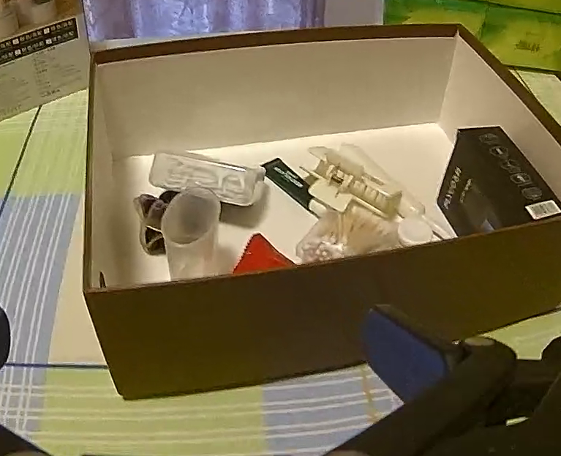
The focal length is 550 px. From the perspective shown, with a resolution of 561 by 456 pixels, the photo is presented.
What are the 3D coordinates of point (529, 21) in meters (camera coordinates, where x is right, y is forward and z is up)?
(0.324, 0.603, 0.246)

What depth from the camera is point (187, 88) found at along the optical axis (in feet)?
1.494

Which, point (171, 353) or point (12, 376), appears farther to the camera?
point (12, 376)

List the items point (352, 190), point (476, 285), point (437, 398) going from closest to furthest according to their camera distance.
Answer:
point (437, 398) < point (476, 285) < point (352, 190)

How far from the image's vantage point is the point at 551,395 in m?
0.078

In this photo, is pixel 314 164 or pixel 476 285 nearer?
pixel 476 285

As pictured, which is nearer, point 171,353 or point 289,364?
point 171,353

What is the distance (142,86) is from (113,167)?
82 millimetres

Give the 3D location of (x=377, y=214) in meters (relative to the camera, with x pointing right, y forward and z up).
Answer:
(0.079, 0.441, 0.010)

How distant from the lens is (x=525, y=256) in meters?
0.323

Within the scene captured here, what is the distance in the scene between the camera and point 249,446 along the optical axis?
12.83 inches

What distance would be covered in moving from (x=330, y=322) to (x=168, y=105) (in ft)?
0.833

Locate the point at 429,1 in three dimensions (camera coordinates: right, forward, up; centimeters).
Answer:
(18.8, 60.0, 26.4)

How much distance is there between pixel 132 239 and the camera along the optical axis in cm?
43.1

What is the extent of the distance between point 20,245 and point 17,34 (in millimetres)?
222

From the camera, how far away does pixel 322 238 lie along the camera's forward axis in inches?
15.95

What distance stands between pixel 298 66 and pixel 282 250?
16.3 cm

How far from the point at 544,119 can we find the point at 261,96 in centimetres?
24.8

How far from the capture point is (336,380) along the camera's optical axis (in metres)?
0.363

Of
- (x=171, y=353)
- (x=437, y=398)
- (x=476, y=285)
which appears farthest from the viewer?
(x=476, y=285)

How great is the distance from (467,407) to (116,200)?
41.3 cm

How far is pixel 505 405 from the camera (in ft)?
0.296

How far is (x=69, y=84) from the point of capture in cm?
55.5
